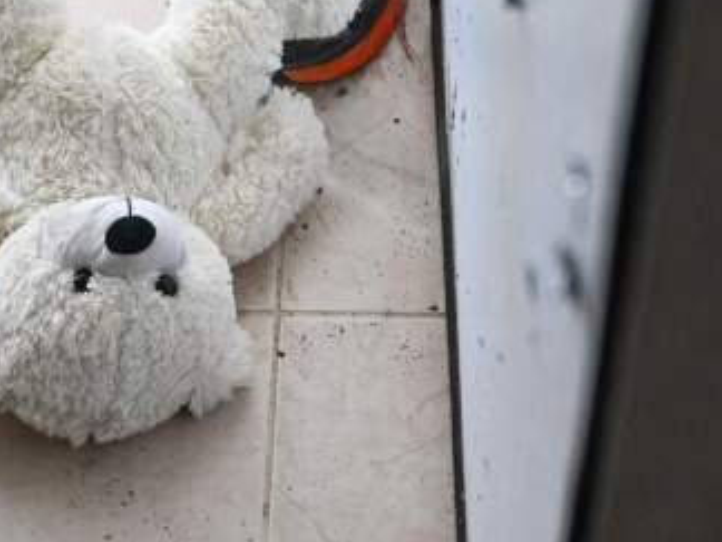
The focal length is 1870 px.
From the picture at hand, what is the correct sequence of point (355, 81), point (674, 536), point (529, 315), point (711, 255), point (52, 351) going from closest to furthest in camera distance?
point (711, 255)
point (674, 536)
point (529, 315)
point (52, 351)
point (355, 81)

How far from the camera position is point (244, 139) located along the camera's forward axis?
1.53 meters

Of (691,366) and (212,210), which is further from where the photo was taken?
(212,210)

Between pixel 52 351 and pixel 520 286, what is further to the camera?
pixel 52 351

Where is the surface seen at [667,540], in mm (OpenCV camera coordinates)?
(96, 85, 584)

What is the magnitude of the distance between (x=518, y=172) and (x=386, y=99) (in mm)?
854

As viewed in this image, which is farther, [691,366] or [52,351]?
[52,351]

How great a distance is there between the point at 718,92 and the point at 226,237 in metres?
1.05

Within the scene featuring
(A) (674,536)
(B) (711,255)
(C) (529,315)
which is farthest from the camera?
(C) (529,315)

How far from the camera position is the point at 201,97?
4.87 feet

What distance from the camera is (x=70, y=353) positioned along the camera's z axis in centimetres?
136

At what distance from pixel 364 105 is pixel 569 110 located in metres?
1.04

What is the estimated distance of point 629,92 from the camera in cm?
49

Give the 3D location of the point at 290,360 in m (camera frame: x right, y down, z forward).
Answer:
(-0.06, 0.07, 1.48)

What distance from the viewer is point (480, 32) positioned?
42.9 inches

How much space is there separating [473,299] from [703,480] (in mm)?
576

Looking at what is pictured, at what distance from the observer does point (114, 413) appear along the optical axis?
1.40 metres

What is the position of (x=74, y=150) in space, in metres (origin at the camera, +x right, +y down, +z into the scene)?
(-0.22, -0.09, 1.42)

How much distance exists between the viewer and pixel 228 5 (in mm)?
1487

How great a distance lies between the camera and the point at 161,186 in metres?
1.44

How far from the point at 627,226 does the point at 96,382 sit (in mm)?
905

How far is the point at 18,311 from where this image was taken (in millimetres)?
1366

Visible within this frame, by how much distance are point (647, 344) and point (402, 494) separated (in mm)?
902
